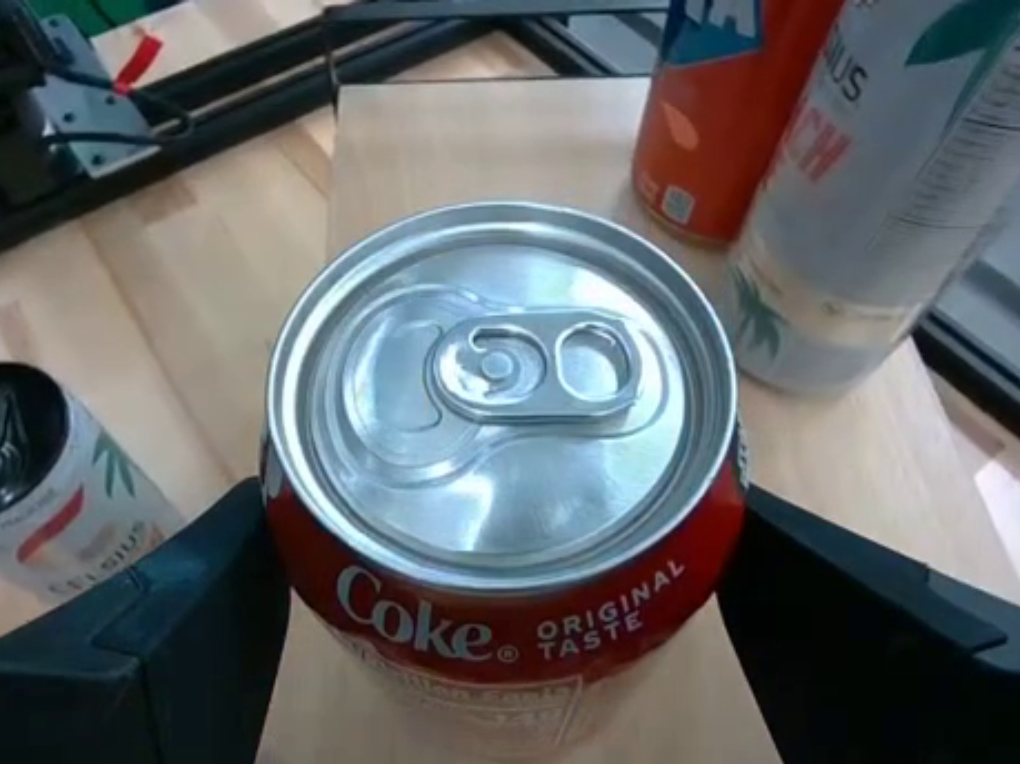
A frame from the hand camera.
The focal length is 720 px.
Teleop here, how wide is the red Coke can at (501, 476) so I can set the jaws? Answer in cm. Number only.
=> 6.2
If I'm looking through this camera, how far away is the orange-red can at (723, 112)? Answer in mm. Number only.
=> 208
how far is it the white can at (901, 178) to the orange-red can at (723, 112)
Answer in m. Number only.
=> 0.069
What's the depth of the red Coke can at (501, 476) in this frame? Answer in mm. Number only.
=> 81
